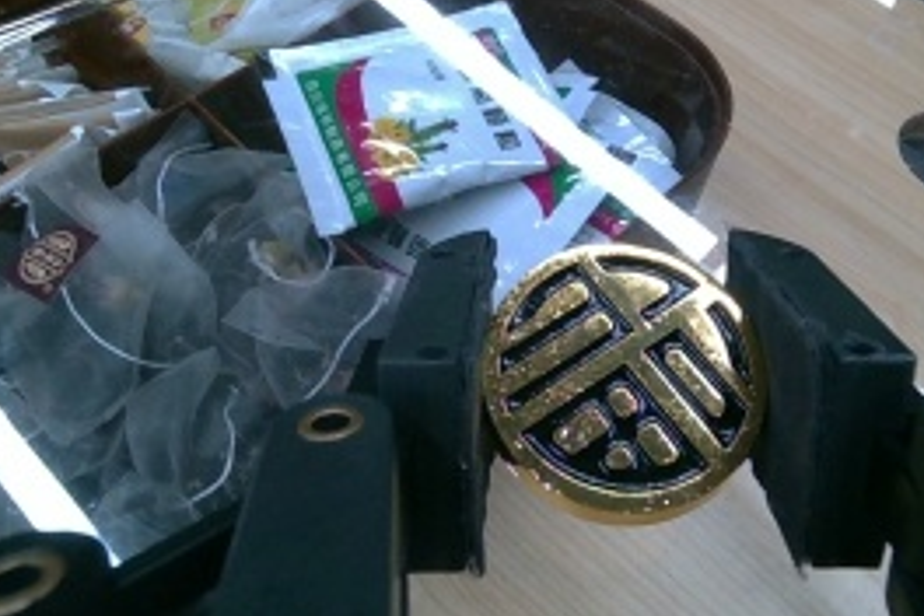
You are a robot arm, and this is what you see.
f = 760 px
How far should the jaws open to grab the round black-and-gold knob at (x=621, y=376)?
3.2 cm.
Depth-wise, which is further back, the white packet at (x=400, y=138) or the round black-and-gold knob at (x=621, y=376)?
The white packet.
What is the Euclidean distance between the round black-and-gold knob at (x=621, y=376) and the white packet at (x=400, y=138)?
14.5 cm.
